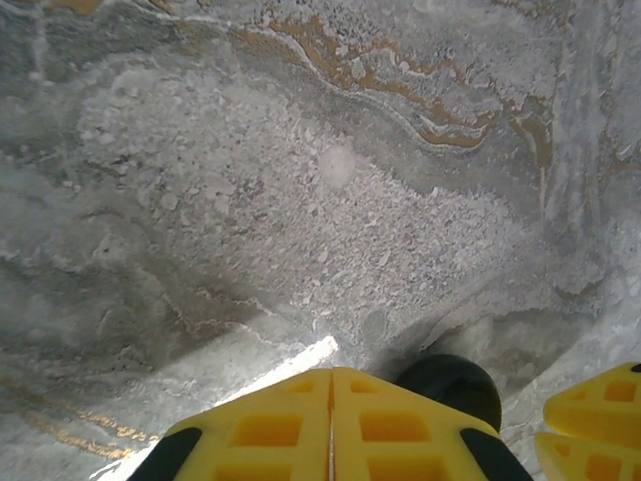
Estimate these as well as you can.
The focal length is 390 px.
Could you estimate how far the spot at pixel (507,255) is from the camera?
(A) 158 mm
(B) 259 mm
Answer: A
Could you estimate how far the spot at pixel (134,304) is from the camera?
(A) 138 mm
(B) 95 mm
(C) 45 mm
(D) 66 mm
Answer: B
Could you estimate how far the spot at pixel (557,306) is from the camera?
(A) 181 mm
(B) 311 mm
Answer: A
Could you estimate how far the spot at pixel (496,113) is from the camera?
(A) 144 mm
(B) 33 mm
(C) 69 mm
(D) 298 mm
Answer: A
